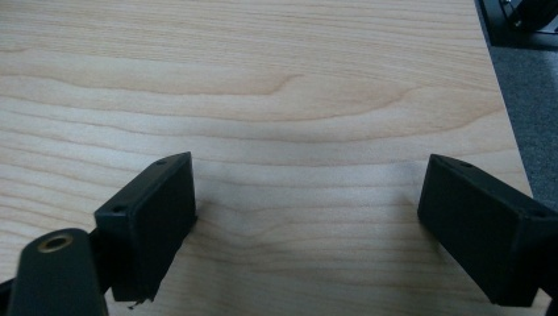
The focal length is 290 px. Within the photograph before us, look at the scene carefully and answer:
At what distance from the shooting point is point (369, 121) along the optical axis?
0.394 feet

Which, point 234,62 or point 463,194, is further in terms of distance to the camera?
point 234,62

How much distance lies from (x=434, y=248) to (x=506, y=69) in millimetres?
1203

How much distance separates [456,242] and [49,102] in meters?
0.165

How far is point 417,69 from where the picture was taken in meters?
0.134

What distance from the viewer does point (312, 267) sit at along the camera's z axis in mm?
94

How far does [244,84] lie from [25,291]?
0.104 m

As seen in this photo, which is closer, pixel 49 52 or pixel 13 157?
pixel 13 157

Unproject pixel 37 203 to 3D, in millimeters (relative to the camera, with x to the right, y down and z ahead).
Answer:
(-89, 17, 105)

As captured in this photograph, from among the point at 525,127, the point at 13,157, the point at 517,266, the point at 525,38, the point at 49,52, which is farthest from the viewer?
the point at 525,38

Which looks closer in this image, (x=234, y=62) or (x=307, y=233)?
(x=307, y=233)

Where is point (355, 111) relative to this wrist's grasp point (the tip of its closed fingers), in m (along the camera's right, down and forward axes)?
(0.024, -0.026, 0.010)

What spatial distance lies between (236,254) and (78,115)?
0.093 metres

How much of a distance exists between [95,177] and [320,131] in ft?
0.296

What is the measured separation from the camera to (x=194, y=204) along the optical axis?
9.6cm

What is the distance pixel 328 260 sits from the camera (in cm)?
9.5

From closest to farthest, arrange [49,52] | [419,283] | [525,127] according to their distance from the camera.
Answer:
[419,283] < [49,52] < [525,127]

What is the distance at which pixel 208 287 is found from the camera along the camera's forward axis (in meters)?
0.091

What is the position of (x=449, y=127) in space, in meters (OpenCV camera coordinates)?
(0.071, -0.013, 0.119)

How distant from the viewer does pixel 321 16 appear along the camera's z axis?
0.152 metres

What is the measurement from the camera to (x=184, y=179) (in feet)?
0.270

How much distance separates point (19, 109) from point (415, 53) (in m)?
0.183

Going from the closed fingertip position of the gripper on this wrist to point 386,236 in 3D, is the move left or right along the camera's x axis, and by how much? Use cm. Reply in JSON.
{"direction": "right", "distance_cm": 2.8}

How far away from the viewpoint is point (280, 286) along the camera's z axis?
3.60 inches

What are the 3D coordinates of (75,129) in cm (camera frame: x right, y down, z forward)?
(-8.5, -1.2, 12.0)

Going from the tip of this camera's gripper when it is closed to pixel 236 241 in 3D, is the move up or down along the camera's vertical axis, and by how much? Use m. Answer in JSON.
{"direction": "down", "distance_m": 0.022}

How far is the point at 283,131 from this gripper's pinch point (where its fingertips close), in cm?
2.0
